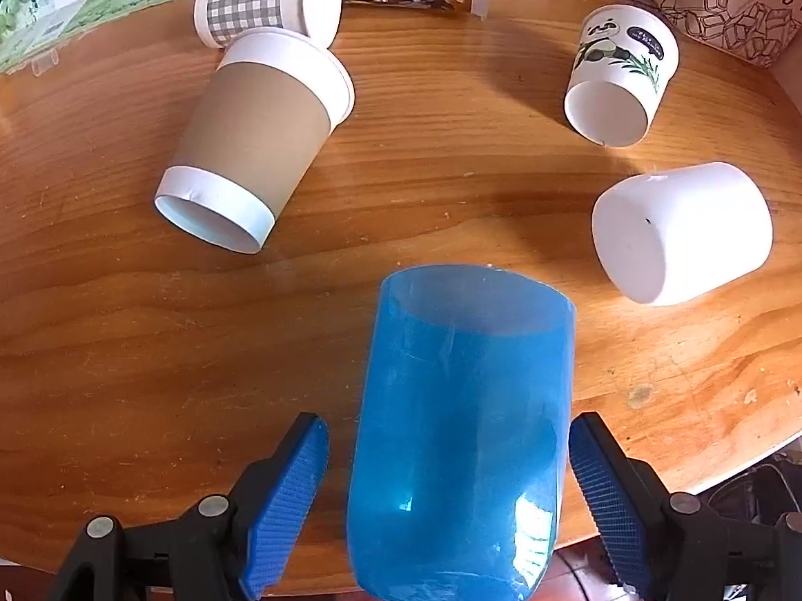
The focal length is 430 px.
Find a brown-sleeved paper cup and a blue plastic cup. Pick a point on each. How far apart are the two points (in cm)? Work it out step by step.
Brown-sleeved paper cup: at (277, 95), depth ≈ 14.0 cm
Blue plastic cup: at (464, 419), depth ≈ 10.6 cm
Gap in the image plane ≈ 13.2 cm
Depth gap = 14.0 - 10.6 = 3.4 cm
Distance = sqrt(gap in the image plane^2 + depth gap^2) = sqrt(13.2^2 + 3.4^2) = 13.6 cm
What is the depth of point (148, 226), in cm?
17.3
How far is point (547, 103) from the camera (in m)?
0.246
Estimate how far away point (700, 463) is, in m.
0.175
